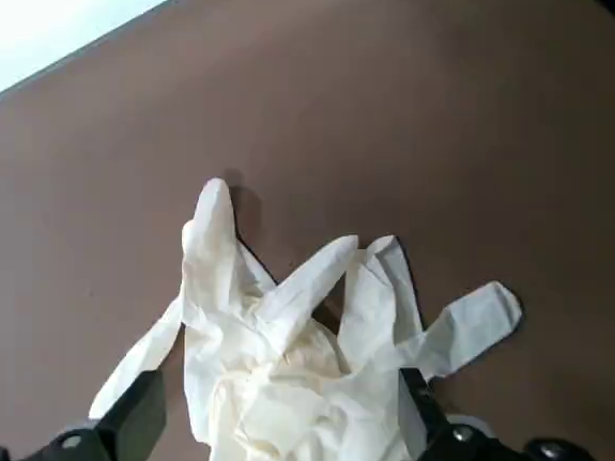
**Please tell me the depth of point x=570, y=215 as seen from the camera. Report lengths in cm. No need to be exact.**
23 cm

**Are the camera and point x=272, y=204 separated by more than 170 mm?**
Yes

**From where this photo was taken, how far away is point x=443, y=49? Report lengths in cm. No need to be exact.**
26 cm

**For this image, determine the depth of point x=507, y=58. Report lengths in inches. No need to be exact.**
10 in

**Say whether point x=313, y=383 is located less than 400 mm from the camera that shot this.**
Yes

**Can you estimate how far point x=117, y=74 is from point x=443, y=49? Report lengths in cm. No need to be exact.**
21 cm

